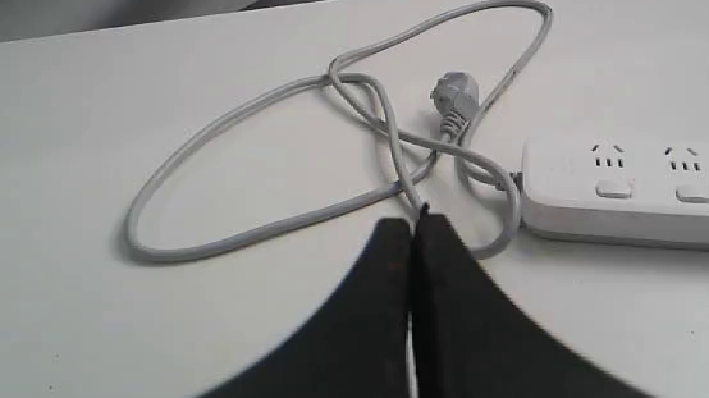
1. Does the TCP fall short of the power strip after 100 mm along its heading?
Yes.
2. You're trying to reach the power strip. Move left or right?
Right.
